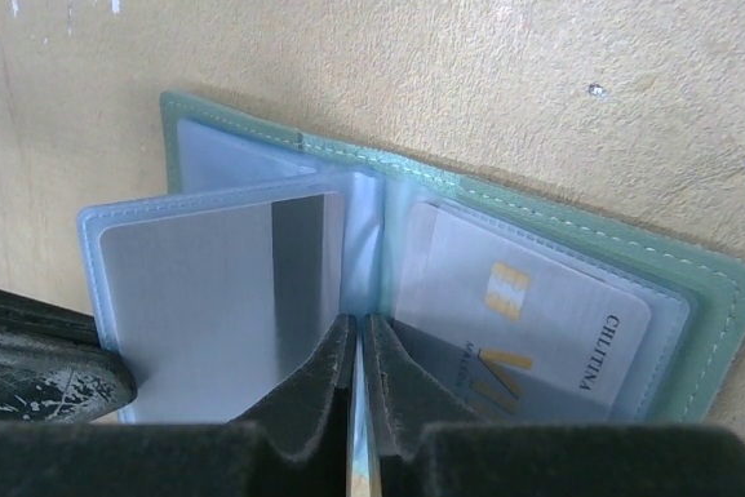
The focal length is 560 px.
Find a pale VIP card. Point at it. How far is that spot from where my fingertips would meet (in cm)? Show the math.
Where the fingertips would meet: pixel (359, 325), depth ~ 15.0 cm
Pale VIP card: pixel (524, 329), depth ~ 11.6 cm
Ahead = object depth - fingertip depth = 11.6 - 15.0 = -3.4 cm
Right of the fingertips ~ 3.5 cm
Down from the fingertips ~ -0.2 cm
Total distance = sqrt(ahead**2 + right**2 + down**2) = sqrt((-3.4)**2 + 3.5**2 + (-0.2)**2) = 4.9 cm
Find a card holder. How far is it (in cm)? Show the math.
Location: (573, 316)
Edge pixels: (80, 235), (703, 413)
Size in the image = sqrt((703 - 80)**2 + (413 - 235)**2) = 648 px
Physical size ~ 12.4 cm
Depth = focal length * physical size / size in the image = 560 * 12.4 / 648 = 10.7 cm
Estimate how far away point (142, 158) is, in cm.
19.7
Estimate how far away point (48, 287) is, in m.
0.29
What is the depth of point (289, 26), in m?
0.14
